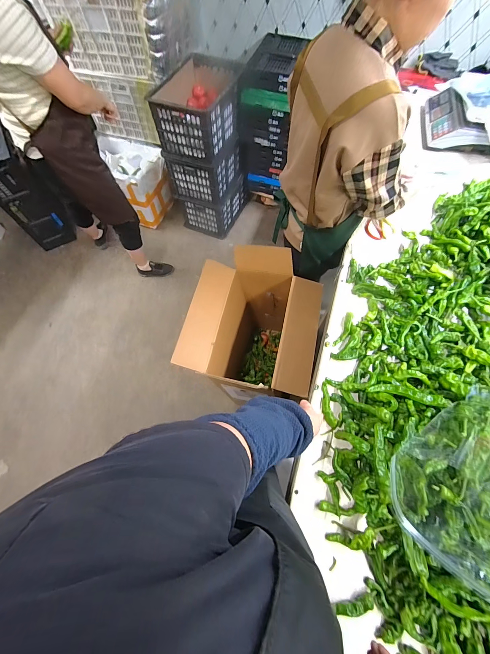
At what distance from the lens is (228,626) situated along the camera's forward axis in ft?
0.462

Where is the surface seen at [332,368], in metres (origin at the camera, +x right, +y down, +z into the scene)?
(0.232, 0.110, 0.724)

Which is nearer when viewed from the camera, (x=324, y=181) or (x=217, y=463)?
(x=217, y=463)

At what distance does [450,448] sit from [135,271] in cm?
186.4

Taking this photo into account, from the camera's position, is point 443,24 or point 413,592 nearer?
point 413,592

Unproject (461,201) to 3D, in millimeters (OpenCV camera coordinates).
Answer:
(736, -429, 929)

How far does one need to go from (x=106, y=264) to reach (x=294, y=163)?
1.597m

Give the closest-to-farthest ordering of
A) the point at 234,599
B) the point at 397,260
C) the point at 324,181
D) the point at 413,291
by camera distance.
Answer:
the point at 234,599 < the point at 324,181 < the point at 413,291 < the point at 397,260

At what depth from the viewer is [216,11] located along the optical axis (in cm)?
153.3

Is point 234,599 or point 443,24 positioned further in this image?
point 443,24

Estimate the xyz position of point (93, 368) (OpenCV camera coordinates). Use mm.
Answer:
(-887, 246, 1600)

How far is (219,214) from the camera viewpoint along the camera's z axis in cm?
182.2

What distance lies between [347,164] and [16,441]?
6.366ft

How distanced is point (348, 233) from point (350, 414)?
1.868 feet

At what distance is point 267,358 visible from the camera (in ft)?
5.068

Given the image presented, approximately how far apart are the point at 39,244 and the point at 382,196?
85.88 inches

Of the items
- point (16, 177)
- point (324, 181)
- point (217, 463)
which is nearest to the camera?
point (217, 463)

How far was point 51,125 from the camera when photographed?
1.015m

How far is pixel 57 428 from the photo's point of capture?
147.6 centimetres

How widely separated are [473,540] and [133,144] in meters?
2.405

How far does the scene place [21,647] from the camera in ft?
0.298

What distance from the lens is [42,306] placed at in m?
1.780

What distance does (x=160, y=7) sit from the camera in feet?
4.161
